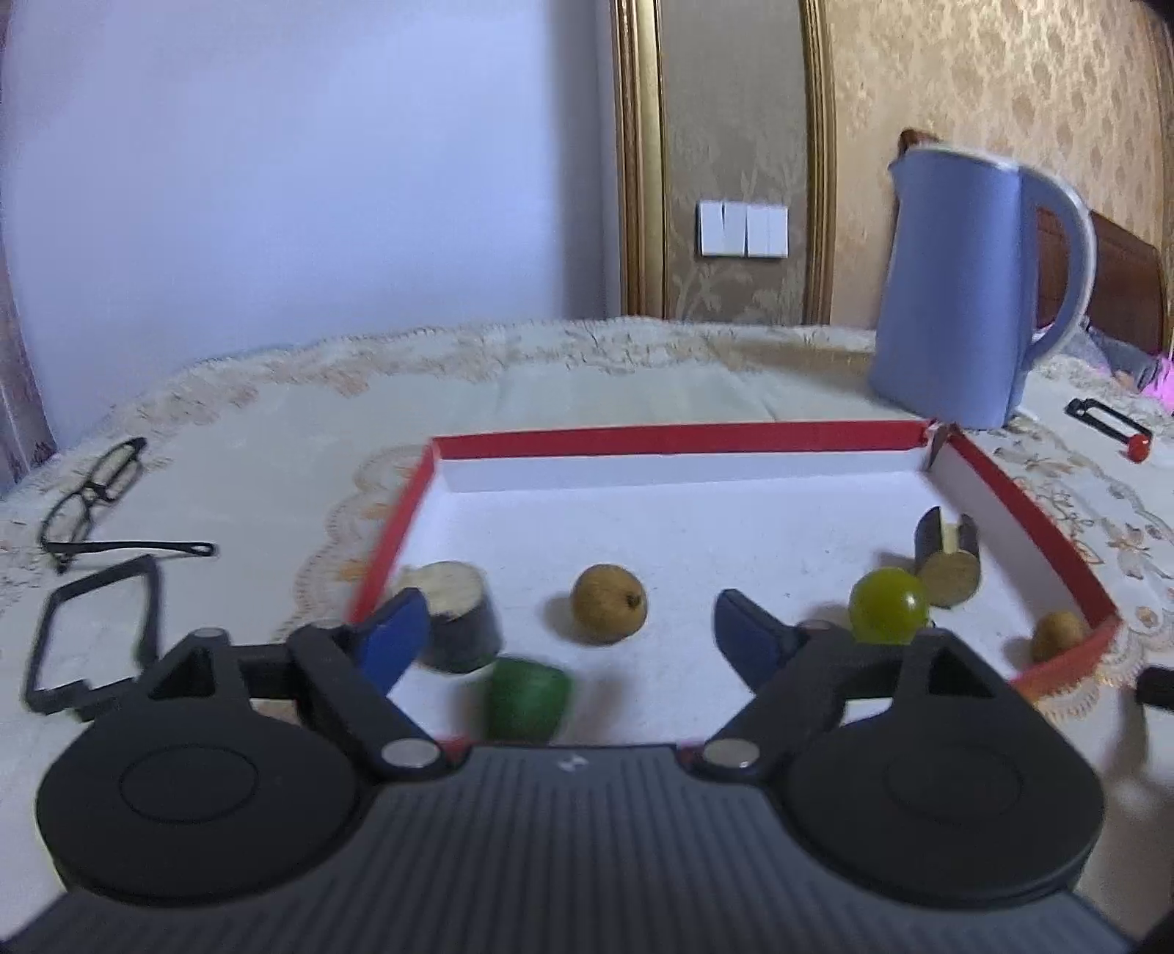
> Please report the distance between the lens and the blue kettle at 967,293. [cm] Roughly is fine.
33
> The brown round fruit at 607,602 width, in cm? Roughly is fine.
3
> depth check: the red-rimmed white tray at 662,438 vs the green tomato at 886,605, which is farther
red-rimmed white tray
